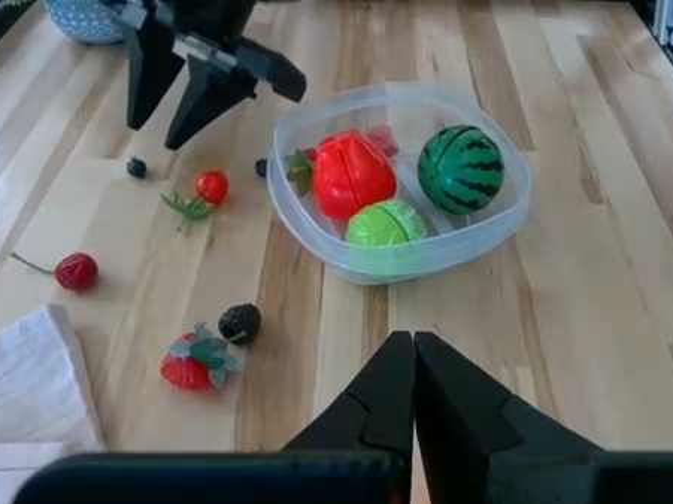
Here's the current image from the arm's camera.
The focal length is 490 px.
Would the striped melon be narrow enough to fit between fingers spread 100mm apart?
[A] No
[B] Yes
B
Going by the photo, to move the red apple at (351, 172) to where the strawberry at (191, 366) is, would you go right or left?
[A] left
[B] right
A
To end up at the red apple at (351, 172), should the striped melon be nudged left or right?
[A] right
[B] left
B
